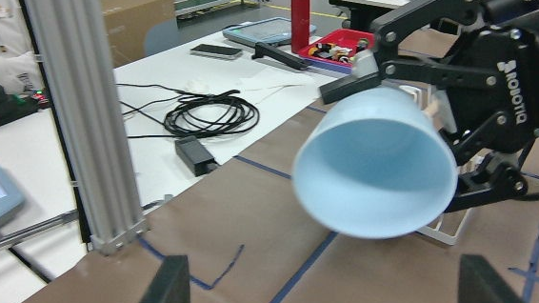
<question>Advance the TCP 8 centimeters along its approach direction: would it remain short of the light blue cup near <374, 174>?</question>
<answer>yep</answer>
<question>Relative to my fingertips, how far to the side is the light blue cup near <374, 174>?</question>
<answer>From here, 41 millimeters right.</answer>
